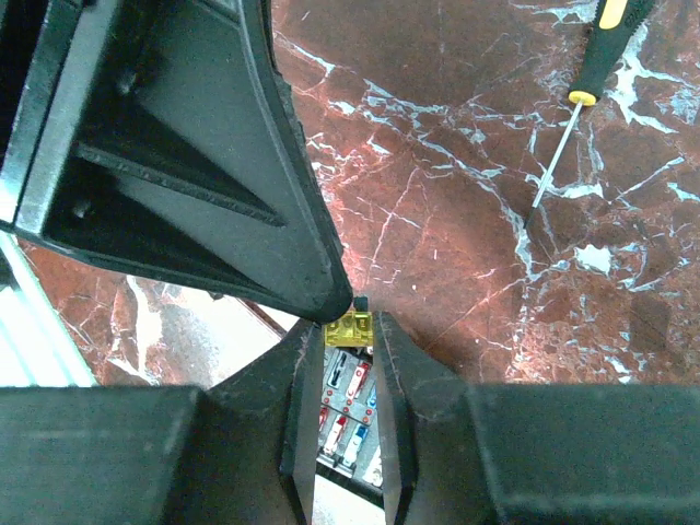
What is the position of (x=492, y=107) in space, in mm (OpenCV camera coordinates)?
(82, -93, 251)

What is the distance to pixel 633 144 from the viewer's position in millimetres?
235

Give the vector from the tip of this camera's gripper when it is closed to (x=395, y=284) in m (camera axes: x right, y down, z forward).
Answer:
(0.032, -0.006, 0.116)

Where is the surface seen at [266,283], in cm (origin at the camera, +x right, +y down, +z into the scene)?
(-2.4, 0.5, 11.9)

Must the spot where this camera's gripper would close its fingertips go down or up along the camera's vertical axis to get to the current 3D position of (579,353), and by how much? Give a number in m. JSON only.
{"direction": "down", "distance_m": 0.032}

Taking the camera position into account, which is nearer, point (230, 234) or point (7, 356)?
point (230, 234)

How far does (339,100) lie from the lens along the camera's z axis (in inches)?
10.70

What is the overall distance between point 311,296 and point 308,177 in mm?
35

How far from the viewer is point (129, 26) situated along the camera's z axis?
0.276ft

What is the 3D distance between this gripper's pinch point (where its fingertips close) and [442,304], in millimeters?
125

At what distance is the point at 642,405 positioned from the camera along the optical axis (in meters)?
0.03

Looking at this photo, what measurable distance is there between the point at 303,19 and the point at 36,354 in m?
0.31

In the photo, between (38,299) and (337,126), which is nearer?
(337,126)

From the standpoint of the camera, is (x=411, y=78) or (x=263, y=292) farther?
(x=411, y=78)

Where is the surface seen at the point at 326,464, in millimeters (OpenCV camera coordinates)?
(-15, 114, 247)

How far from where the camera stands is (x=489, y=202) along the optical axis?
0.827 feet

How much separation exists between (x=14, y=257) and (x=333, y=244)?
328mm

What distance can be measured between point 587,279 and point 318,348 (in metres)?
0.19

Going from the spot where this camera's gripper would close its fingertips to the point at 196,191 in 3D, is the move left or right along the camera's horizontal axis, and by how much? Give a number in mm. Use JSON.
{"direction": "left", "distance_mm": 32}

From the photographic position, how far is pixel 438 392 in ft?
0.24

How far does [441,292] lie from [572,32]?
0.545 ft

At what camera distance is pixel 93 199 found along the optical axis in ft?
0.33

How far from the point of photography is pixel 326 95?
273 millimetres

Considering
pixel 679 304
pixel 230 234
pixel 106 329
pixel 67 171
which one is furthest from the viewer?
pixel 106 329

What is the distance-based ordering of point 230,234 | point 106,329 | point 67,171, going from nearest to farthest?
point 67,171, point 230,234, point 106,329

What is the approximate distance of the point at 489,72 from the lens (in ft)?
0.82

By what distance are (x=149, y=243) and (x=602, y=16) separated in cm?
24.8
